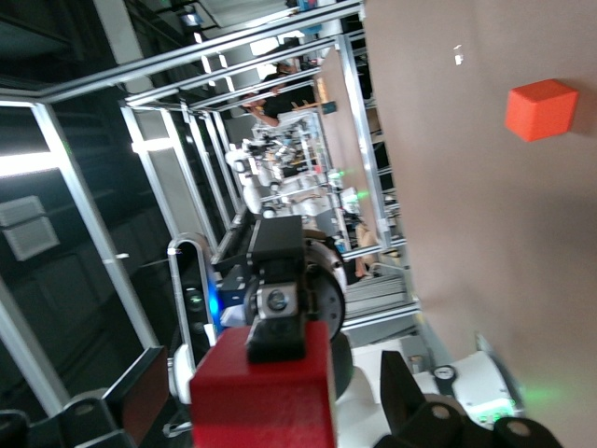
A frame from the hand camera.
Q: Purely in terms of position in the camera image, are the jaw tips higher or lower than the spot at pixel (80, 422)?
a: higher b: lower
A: a
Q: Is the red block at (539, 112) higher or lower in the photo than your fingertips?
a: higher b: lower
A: a
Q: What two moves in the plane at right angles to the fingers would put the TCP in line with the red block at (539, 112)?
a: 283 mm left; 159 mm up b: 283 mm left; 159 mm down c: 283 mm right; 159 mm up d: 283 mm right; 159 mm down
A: c
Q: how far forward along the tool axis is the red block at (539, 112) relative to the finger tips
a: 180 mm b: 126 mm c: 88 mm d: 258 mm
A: d
